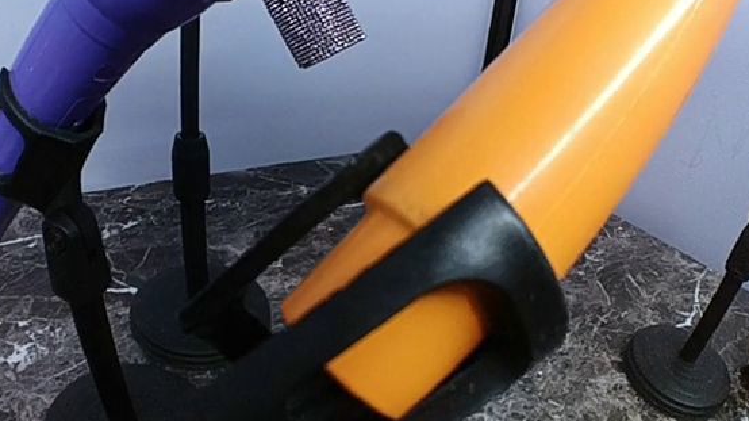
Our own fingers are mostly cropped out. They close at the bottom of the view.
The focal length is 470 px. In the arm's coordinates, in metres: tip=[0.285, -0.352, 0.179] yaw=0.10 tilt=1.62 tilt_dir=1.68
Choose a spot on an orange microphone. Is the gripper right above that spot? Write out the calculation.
Orange microphone: pixel (567, 117)
Spot straight below the gripper: (358, 409)
Gap right in the image ≈ 0.020 m
Gap up in the image ≈ -0.009 m (measured parallel to the ground, though from here the point appears above the landing spot)
Image right, in the arm's axes = (cos(yaw), sin(yaw)) = (cos(0.10), sin(0.10)) = (0.995, 0.100)
Image up, in the arm's axes = (-sin(yaw), cos(yaw)) = (-0.100, 0.995)
Move = gap right × image right + gap up × image up = 0.020 × (0.995, 0.100) + (-0.009) × (-0.100, 0.995) = (0.021, -0.007) m
Goal = tip + move = (0.285, -0.352) + (0.021, -0.007) = (0.306, -0.359) m
Length of the move = √(0.021² + (-0.007)²) = 0.022 m
Lined up (within 0.02 m)? 0.022 ≥ 0.02, so no
